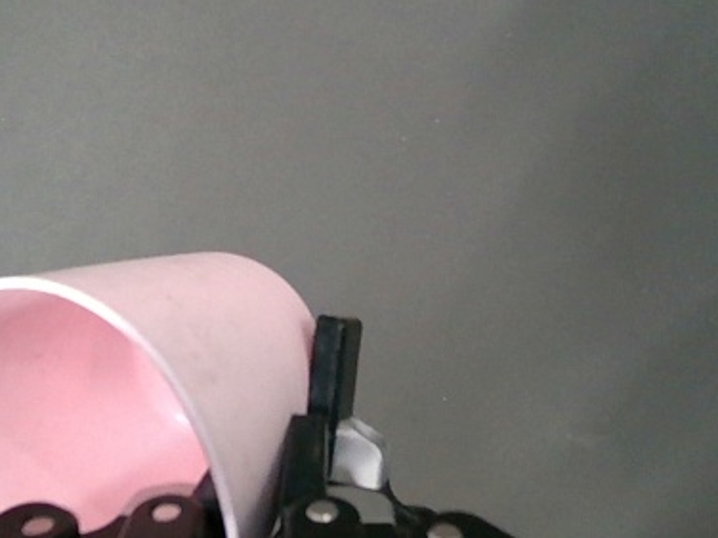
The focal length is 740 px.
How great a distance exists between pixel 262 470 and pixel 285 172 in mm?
413

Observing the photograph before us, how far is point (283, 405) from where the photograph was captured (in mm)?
163

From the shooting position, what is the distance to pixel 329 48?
1.659 ft

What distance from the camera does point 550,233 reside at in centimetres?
56.0

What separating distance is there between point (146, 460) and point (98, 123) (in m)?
0.381

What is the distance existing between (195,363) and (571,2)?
1.452 feet

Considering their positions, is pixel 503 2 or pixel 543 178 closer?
pixel 503 2

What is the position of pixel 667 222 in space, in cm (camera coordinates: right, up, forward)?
(22.4, 3.5, 55.3)

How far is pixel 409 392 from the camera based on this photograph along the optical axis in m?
0.605

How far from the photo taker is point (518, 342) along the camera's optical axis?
1.953 ft

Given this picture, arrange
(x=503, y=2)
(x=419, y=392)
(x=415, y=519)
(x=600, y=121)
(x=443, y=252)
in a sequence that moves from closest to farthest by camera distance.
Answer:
1. (x=415, y=519)
2. (x=503, y=2)
3. (x=600, y=121)
4. (x=443, y=252)
5. (x=419, y=392)

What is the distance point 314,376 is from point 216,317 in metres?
0.040

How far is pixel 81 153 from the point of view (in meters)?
0.530

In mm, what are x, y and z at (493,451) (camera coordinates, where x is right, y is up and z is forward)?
(109, -148, 625)

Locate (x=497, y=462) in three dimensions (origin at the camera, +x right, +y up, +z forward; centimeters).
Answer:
(11.2, -15.8, 62.9)

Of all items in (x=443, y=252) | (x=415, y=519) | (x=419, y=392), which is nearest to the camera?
(x=415, y=519)

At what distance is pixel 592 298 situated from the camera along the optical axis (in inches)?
22.83

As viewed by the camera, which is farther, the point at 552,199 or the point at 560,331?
the point at 560,331

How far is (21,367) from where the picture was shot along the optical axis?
0.169 m

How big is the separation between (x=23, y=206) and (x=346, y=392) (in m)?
0.440

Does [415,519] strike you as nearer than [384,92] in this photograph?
Yes

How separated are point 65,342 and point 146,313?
0.170 feet

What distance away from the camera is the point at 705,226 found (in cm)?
55.1
